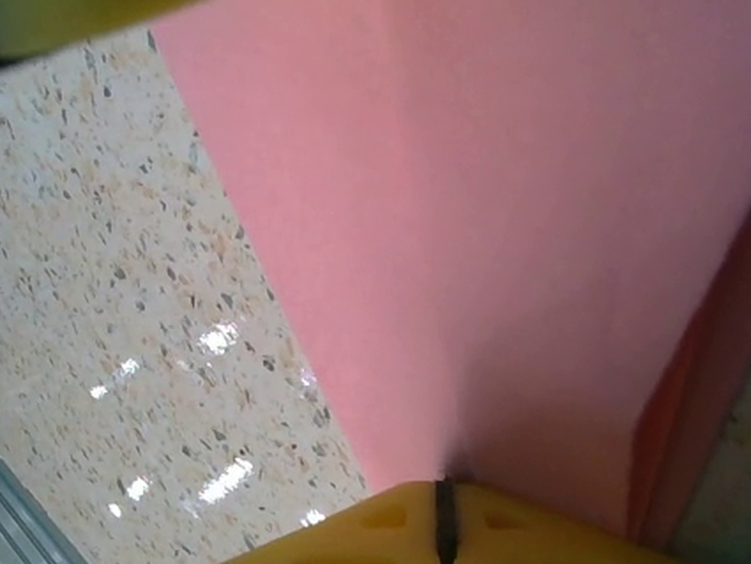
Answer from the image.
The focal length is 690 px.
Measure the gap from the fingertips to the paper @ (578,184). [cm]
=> about 5cm
